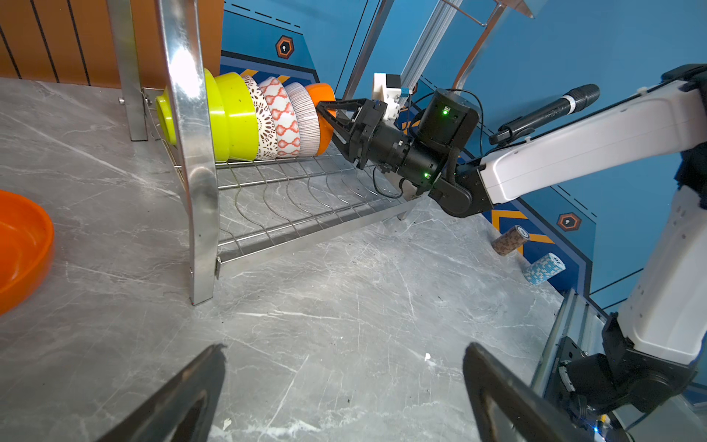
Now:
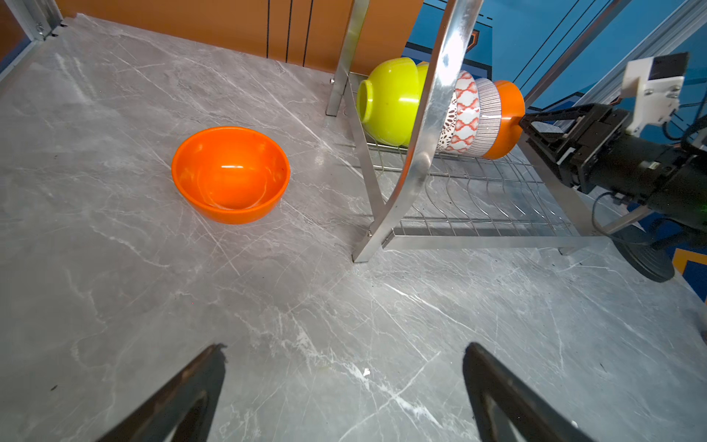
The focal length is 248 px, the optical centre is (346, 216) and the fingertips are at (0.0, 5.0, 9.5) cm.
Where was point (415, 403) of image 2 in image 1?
[289, 423]
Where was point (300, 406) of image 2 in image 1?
out of view
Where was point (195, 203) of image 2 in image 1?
out of view
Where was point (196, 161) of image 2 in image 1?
out of view
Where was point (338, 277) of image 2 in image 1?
[174, 331]
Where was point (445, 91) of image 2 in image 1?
[196, 105]
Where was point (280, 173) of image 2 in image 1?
[39, 233]
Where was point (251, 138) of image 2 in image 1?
out of view
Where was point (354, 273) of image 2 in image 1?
[196, 317]
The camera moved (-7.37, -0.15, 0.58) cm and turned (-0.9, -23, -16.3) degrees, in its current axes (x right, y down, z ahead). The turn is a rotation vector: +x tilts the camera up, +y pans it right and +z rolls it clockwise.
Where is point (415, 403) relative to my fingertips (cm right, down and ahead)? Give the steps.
In image 1: (289, 423)
Lens distortion: small
With the camera's turn undone = (289, 423) rotated by (0.9, 23, 16.3) degrees = (337, 397)
Shift in x = 337 - 415 = -78 px
Pixels from centre = 337 - 346 = -9 px
Depth = (focal length * move right - pixels from centre * move ahead) / shift = (248 * (-7.37) - (-9) * 0.58) / (-78) = (-1827.76 - (-5.22)) / (-78) = -1822.54 / (-78) = 23.4 cm
Right of the camera ~ 6.6 cm
Down from the camera ~ 16.6 cm
Offset = (right, down, depth) - fingertips = (6.6, 16.6, 23.4) - (0.0, 5.0, 9.5) = (6.6, 11.6, 13.9) cm
If I closed now, would that point be between the fingertips? no
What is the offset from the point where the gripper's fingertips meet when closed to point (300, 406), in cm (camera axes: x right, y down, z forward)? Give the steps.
In image 1: out of view, so can't triangulate
Depth by eye ~ 21.5 cm
Right of the camera ~ -3.9 cm
Down from the camera ~ 15.4 cm
Offset = (right, down, depth) - fingertips = (-3.9, 15.4, 21.5) - (0.0, 5.0, 9.5) = (-3.9, 10.4, 12.0) cm
If I closed now, would that point be between the fingertips? no
